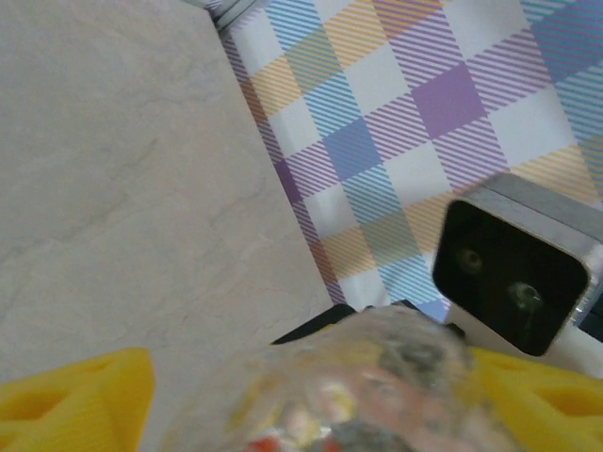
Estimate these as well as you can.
Q: Find the distance between the spot at x=298, y=206 and the camera. Answer in centimetres. Number only.
A: 74.7
Q: Find the distance between the spot at x=289, y=28 and the camera. Answer in centimetres. Number only.
A: 66.8
Q: Find the distance between the spot at x=288, y=114 and the camera. Answer in centimetres. Number only.
A: 71.0
